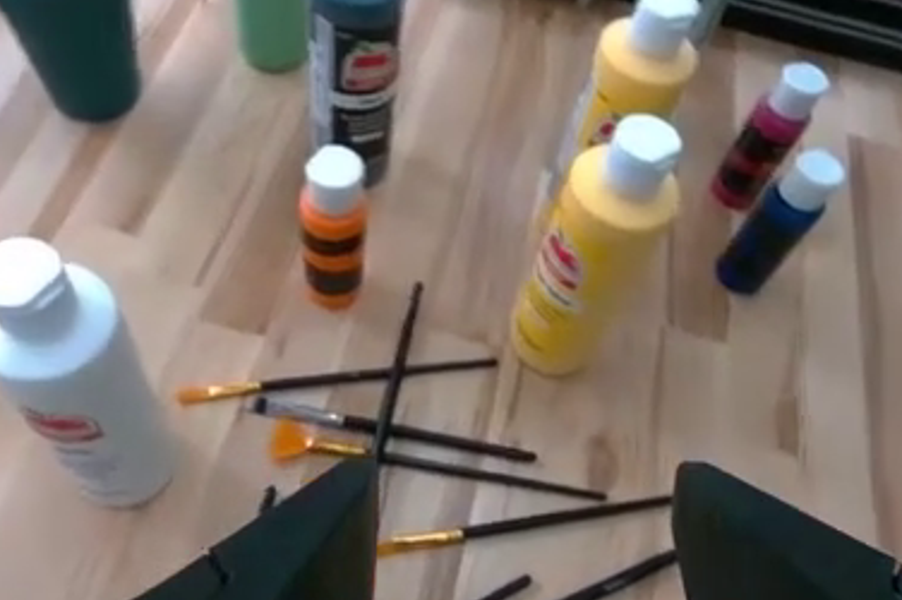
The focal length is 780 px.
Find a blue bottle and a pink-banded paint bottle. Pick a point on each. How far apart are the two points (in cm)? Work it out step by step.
Blue bottle: at (792, 207), depth ≈ 43.1 cm
Pink-banded paint bottle: at (780, 114), depth ≈ 46.5 cm
Difference across the image ≈ 6.4 cm
Depth difference = 46.5 - 43.1 = 3.4 cm
Total distance = sqrt(difference across the image^2 + depth difference^2) = sqrt(6.4^2 + 3.4^2) = 7.2 cm
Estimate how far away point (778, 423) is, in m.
0.453
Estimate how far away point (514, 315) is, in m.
0.452
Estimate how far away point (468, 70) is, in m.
0.559
